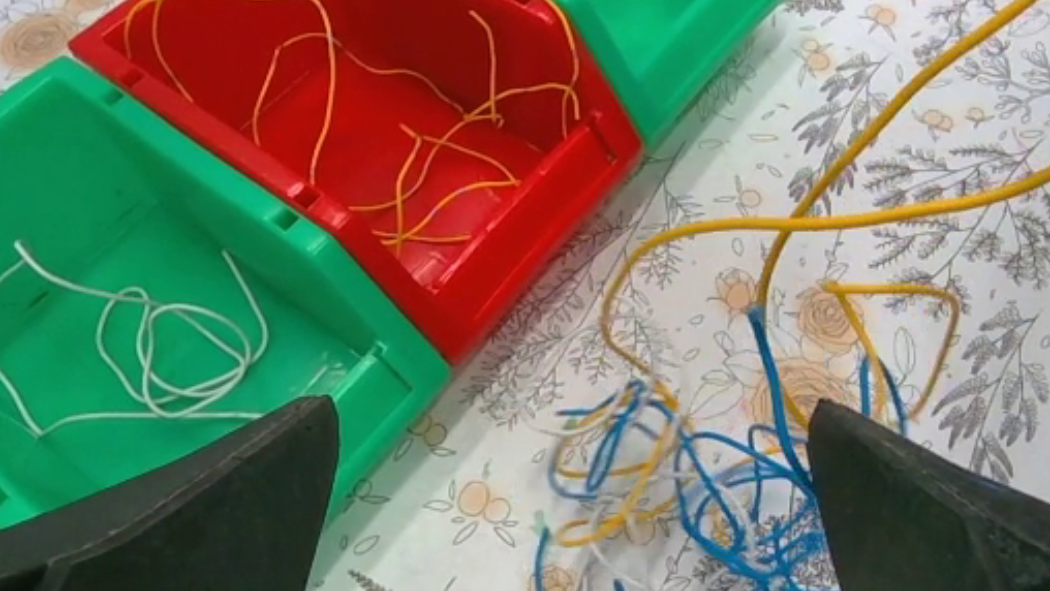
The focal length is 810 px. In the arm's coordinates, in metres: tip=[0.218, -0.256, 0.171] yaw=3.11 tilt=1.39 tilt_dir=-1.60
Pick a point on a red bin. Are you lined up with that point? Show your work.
Red bin: pixel (439, 44)
Where the gripper would land if it went straight down: (581, 586)
Gap right in the picture ≈ -0.062 m
Gap up in the picture ≈ 0.216 m
Picture right, in the arm's axes = (cos(yaw), sin(yaw)) = (cos(3.11), sin(3.11)) = (-1.000, 0.032)
Picture up, in the arm's axes = (-sin(yaw), cos(yaw)) = (-0.032, -1.000)
Move = gap right × picture right + gap up × picture up = -0.062 × (-1.000, 0.032) + 0.216 × (-0.032, -1.000) = (0.055, -0.218) m
Target = tip + move = (0.218, -0.256) + (0.055, -0.218) = (0.273, -0.474) m
Length of the move = √(0.055² + (-0.218)²) = 0.225 m
Lined up (within 0.02 m)? 0.225 ≥ 0.02, so no
